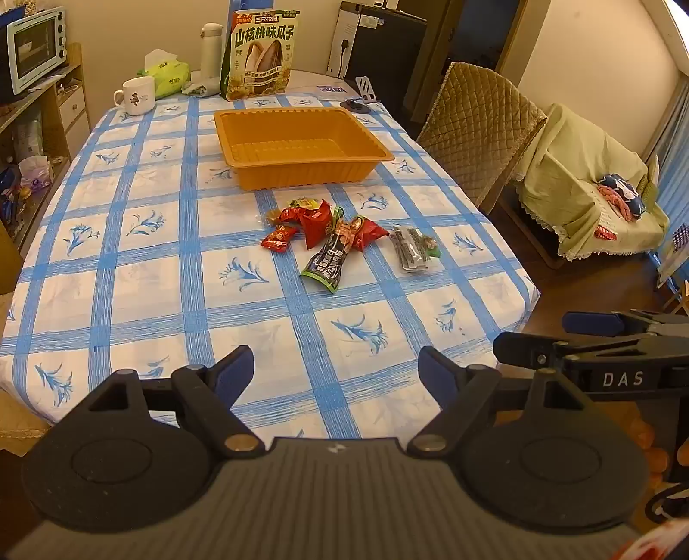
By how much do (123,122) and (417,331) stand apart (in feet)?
2.549

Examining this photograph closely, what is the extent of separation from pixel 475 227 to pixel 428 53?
2.760 metres

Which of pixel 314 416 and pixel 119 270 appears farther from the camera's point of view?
pixel 119 270

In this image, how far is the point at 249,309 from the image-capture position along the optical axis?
13.65 inches

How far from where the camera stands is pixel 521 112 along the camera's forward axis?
0.799 m

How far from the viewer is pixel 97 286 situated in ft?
1.041

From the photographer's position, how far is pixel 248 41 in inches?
23.90

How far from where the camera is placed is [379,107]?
0.859 meters

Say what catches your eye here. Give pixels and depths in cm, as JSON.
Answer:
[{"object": "big sunflower-seed bag", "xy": [262, 56], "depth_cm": 66.9}, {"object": "white mug", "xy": [135, 97], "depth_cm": 57.1}, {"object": "empty orange tray", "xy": [296, 170], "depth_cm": 47.4}, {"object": "long black-and-green pouch", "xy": [329, 259], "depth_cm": 39.4}]

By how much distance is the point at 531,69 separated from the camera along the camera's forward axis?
1.523 m

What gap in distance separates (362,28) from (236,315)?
1.203 m

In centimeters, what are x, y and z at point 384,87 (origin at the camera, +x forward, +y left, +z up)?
(120.4, -20.8, 79.5)

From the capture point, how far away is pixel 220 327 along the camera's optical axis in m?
0.325

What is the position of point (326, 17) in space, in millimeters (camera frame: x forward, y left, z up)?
(1146, 44, 1190)

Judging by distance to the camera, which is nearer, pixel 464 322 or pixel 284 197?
pixel 464 322

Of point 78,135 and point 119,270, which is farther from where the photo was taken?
point 78,135

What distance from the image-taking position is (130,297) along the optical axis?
1.051 ft

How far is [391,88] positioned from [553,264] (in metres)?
1.509
